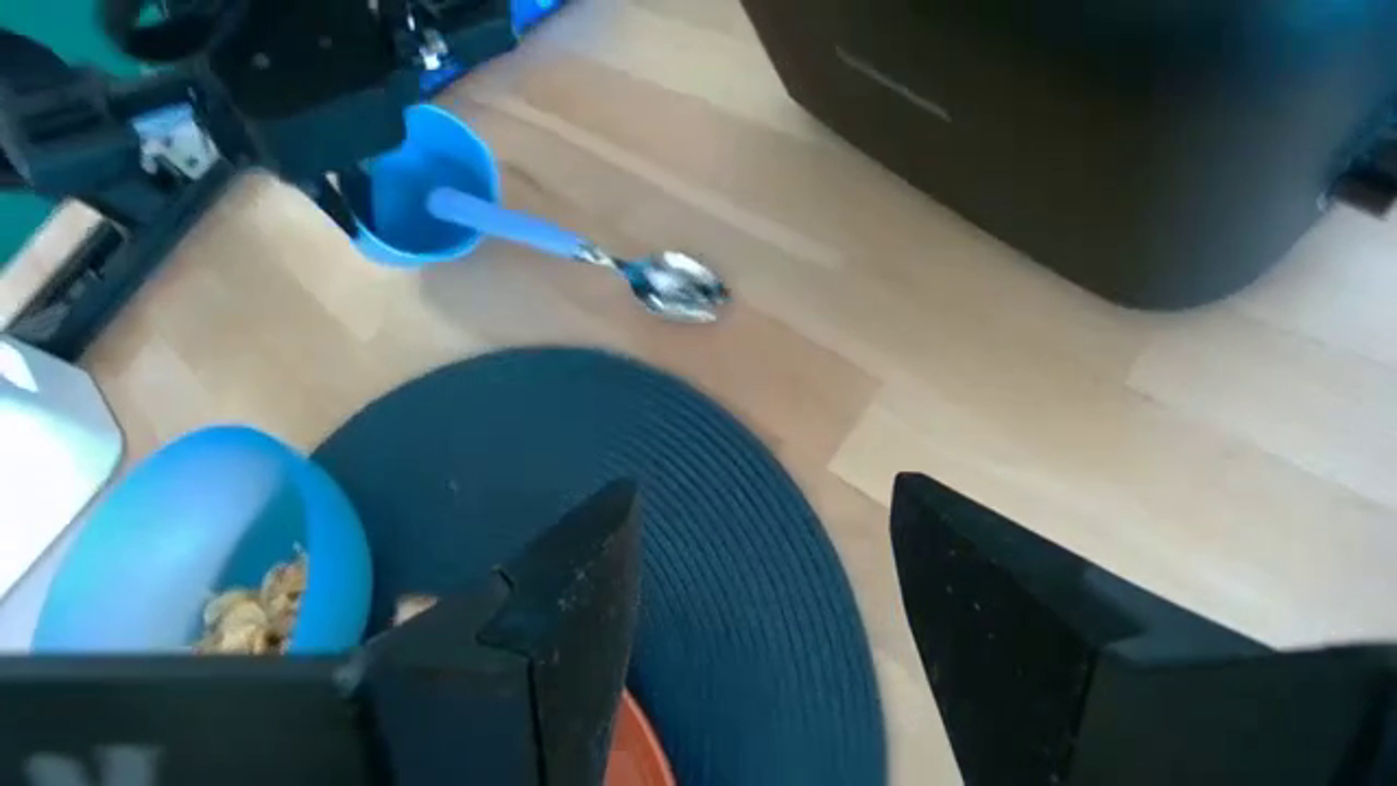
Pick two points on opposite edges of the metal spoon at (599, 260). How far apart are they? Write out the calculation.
Physical size ≈ 16.0 cm
Edge pixels: (428, 203), (726, 303)
Apparent size = sqrt((726 - 428)^2 + (303 - 203)^2) = 314 px
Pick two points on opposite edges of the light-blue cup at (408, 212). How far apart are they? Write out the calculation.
Physical size ≈ 8.3 cm
Edge pixels: (369, 255), (478, 138)
Apparent size = sqrt((478 - 369)^2 + (255 - 138)^2) = 160 px
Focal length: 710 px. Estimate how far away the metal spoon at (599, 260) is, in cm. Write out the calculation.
Distance from the camera = focal length * physical size / apparent size = 710 * 16.0 / 314 = 36.2 cm
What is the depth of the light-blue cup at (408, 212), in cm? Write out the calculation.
Distance from the camera = focal length * physical size / apparent size = 710 * 8.3 / 160 = 36.8 cm
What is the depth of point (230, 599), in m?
0.37
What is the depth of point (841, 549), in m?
0.29
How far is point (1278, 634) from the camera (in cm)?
23.2
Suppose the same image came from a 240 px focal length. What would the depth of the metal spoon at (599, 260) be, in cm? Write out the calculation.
Distance from the camera = focal length * physical size / apparent size = 240 * 16.0 / 314 = 12.2 cm
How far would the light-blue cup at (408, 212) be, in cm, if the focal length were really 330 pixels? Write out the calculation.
Distance from the camera = focal length * physical size / apparent size = 330 * 8.3 / 160 = 17.1 cm
